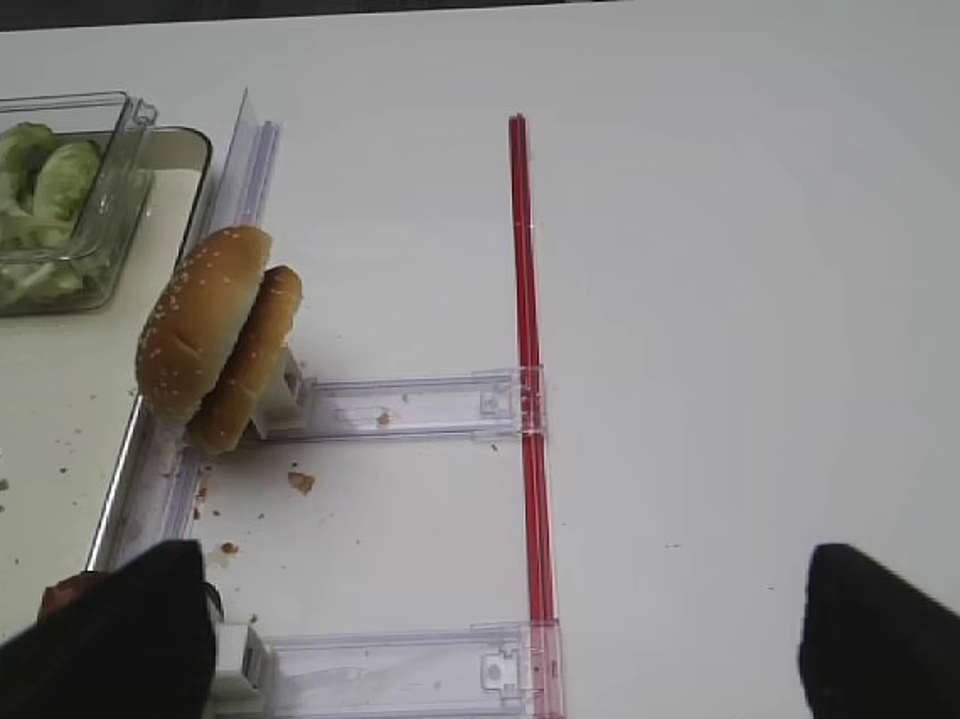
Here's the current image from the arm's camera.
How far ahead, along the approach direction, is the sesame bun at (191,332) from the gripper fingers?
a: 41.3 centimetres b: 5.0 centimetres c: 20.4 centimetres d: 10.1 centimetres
c: 20.4 centimetres
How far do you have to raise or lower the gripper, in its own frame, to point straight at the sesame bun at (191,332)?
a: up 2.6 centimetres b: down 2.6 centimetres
b: down 2.6 centimetres
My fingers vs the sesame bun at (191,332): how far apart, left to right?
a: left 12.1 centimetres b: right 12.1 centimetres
a: left 12.1 centimetres
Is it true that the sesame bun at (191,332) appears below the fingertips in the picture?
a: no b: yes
a: no
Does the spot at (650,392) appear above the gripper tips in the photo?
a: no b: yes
b: yes
